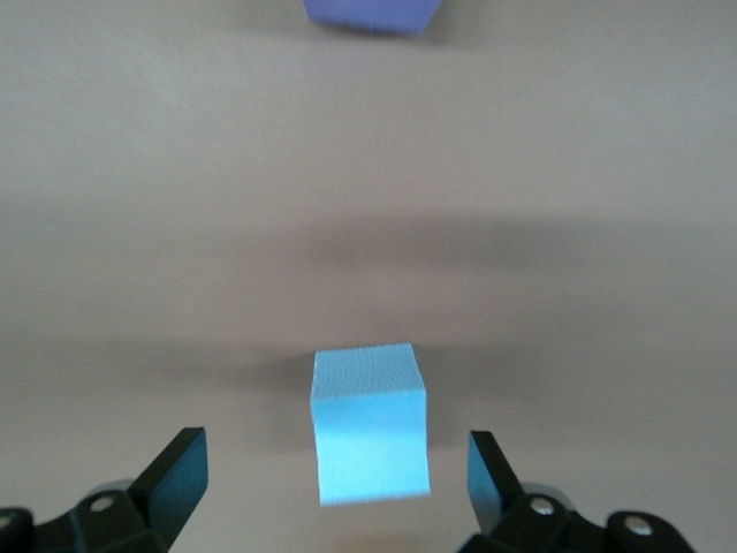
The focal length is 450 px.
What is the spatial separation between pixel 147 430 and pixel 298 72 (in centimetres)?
23.6

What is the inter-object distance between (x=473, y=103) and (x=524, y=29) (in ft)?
0.149

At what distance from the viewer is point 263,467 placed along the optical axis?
295mm

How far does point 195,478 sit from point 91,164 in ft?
0.609

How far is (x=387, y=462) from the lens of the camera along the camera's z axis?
232 millimetres

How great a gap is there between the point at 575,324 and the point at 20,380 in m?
0.345

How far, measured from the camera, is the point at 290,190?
25.0 centimetres

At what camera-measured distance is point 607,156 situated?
257mm

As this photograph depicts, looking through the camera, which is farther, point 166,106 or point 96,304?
point 96,304

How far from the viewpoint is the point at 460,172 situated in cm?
25.4

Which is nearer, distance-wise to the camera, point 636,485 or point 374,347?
point 374,347

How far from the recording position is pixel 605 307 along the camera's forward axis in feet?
0.924

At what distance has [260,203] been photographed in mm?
250

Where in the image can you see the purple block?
(372, 13)

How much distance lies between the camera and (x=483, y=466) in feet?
0.418

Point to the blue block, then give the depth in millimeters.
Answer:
(372, 423), 226 millimeters

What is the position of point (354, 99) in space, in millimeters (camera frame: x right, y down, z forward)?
(-9, -96, 240)

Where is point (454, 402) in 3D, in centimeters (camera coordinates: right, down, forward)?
(5.4, 8.2, 29.2)

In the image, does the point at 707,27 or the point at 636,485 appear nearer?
the point at 707,27
